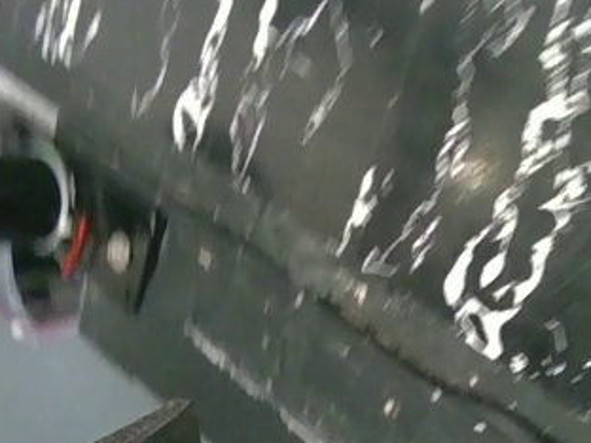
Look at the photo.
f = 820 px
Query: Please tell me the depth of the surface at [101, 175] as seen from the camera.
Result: Approximately 54.8cm
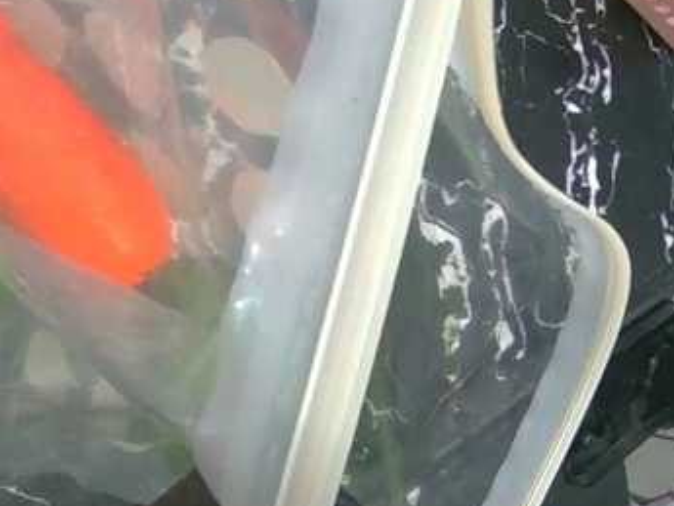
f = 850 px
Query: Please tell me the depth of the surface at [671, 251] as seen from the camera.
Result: Approximately 60.7cm
